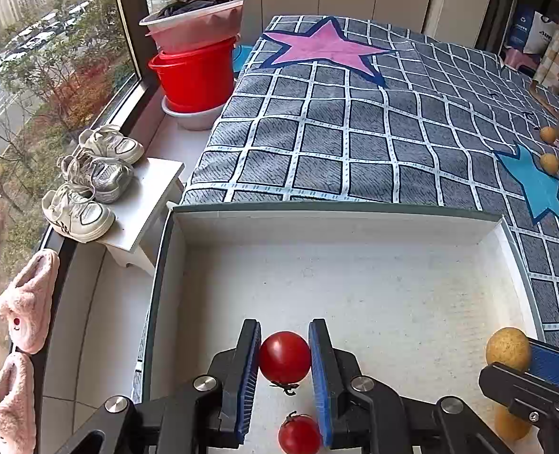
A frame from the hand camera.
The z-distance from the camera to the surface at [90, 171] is 60.7 centimeters.
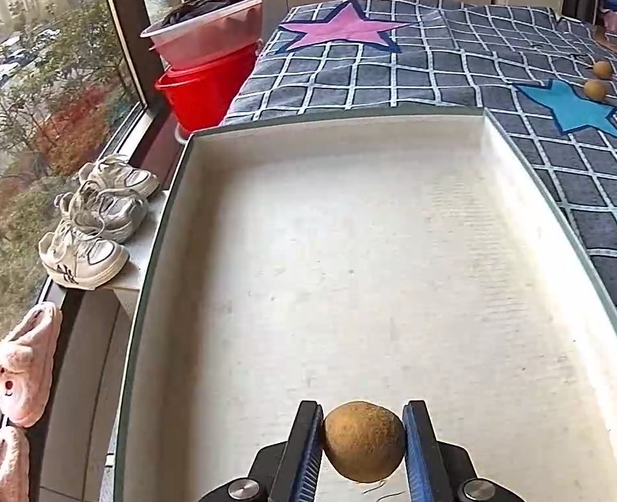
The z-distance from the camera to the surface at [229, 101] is 113.4 centimeters.
